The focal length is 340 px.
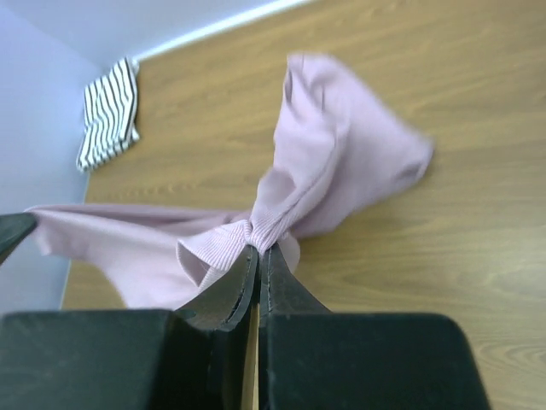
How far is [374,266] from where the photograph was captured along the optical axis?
401 mm

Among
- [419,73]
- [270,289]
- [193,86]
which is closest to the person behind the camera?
[270,289]

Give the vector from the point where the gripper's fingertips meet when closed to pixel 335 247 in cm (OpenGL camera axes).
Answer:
(8.3, -3.1, -28.1)

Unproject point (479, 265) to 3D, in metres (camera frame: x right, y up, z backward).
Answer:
(0.215, -0.061, -0.352)

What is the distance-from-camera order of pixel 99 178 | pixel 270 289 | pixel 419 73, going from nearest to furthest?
pixel 270 289 < pixel 419 73 < pixel 99 178

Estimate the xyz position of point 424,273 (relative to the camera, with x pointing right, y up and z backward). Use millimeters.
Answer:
(167, -74, -374)

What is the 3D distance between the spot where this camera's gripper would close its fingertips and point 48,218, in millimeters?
248

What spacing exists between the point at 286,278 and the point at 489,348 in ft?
1.093

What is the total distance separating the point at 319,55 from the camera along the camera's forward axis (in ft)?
1.656

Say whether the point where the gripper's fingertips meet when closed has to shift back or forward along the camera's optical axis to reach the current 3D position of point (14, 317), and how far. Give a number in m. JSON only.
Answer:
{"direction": "back", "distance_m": 0.115}

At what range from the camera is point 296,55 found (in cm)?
53.3

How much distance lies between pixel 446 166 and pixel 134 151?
0.562m

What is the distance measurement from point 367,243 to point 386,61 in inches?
9.94

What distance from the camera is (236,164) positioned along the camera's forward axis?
54.0cm

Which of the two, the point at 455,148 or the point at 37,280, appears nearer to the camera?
the point at 455,148

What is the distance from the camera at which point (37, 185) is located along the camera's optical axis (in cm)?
69.1

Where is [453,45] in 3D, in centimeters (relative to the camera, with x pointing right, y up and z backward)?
(22.7, 20.5, -42.2)

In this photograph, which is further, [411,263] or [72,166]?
[72,166]

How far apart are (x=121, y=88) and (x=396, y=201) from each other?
615mm

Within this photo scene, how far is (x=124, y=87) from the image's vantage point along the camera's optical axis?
711 millimetres

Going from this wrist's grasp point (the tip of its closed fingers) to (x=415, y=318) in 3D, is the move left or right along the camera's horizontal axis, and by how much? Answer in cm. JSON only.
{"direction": "right", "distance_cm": 1.9}

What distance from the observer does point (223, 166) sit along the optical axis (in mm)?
552

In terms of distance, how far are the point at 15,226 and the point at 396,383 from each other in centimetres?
35.1

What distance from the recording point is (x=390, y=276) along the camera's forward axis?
390 mm

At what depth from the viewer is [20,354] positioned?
0.031 m

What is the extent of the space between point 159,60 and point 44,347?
78.5cm

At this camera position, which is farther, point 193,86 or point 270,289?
point 193,86
